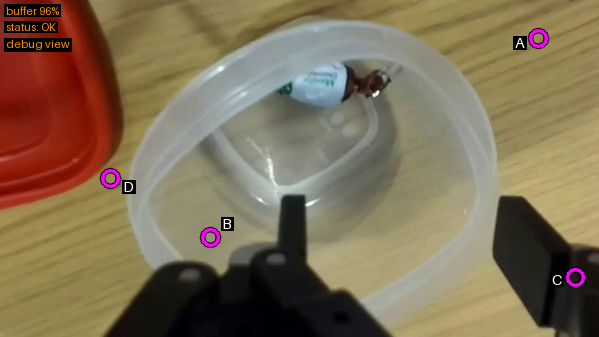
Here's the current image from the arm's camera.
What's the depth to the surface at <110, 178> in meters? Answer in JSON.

{"value_m": 0.243}

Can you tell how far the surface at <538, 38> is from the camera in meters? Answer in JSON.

{"value_m": 0.241}

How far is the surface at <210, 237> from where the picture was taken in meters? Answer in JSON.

{"value_m": 0.268}

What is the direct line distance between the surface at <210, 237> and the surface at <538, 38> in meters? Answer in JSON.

{"value_m": 0.179}

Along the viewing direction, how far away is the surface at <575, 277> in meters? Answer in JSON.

{"value_m": 0.115}

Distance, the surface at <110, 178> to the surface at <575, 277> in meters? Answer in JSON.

{"value_m": 0.194}

